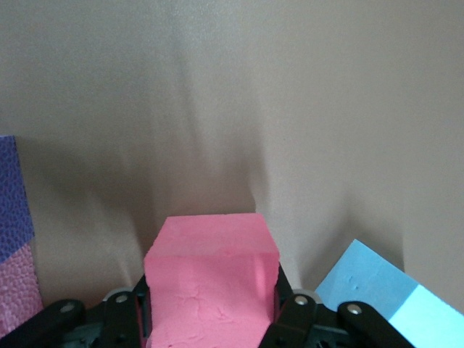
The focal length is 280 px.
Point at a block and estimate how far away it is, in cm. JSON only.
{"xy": [212, 264], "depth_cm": 12.2}
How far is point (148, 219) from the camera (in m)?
0.174
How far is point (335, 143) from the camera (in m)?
0.186
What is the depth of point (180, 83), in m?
0.161
